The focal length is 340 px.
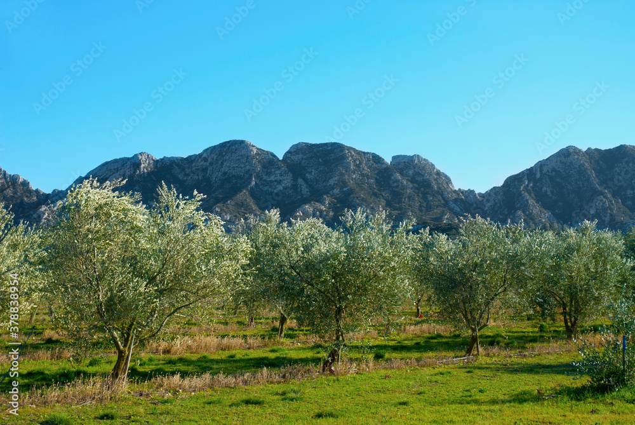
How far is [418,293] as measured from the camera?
5181cm

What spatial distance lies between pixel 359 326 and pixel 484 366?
10160 millimetres

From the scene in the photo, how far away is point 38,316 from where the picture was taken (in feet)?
155

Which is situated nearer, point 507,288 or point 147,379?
point 147,379

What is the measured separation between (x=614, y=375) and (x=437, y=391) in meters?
8.23

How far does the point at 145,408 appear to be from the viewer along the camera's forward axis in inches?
603

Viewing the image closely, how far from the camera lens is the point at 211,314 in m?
20.3

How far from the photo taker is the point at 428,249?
39.0 meters

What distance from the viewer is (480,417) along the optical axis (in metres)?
13.9

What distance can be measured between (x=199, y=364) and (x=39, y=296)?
11494mm

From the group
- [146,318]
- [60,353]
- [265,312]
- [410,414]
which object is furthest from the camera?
[265,312]

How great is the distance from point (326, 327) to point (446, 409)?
9087 millimetres

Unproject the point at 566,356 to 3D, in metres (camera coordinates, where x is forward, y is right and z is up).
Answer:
(27.44, 20.36, -11.80)

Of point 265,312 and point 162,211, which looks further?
point 265,312

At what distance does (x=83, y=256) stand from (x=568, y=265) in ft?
134

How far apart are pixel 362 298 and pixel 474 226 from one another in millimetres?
21773

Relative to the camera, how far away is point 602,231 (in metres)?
55.0

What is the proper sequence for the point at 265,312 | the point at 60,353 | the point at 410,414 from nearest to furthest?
the point at 410,414 → the point at 60,353 → the point at 265,312

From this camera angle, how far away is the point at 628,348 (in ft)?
51.2

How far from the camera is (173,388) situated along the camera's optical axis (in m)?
18.0

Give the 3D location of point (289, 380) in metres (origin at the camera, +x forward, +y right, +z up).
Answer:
(20.44, -1.68, -10.26)

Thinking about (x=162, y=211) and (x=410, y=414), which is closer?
(x=410, y=414)

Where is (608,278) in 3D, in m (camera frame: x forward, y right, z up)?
(33.62, 29.22, -6.63)
